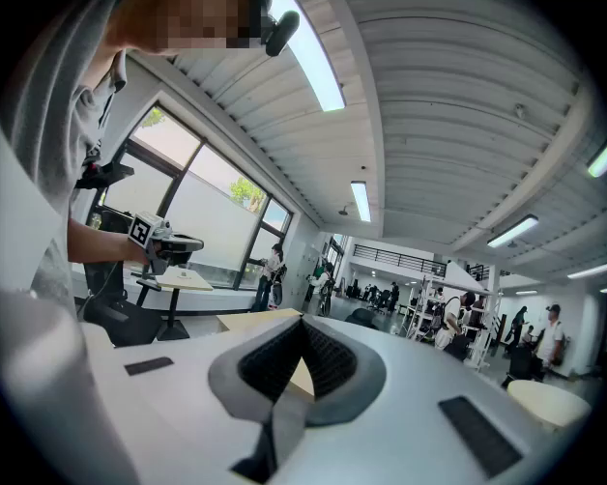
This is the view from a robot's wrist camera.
Input: Estimate depth: the point at <293, 265>. Use m.
Output: 3.41 m
Input: What distance separates the point at <303, 271> from the camera, in m?
Output: 3.48 m
Input: Determine whether the point at <299, 127> is positioned farther from the camera than the point at <216, 205>.
Output: no
Input: How far is the point at <264, 152> from where the picture was taken, in m?
Output: 2.21 m
Input: From this vantage point, how far off is the point at <201, 168>, in m?
Output: 1.91 m
Input: At what distance from the camera does the point at <288, 227> appear, in m?
Output: 3.61 m
Input: What distance separates the point at <303, 271> from the point at <201, 168>, in m?
Output: 2.94 m
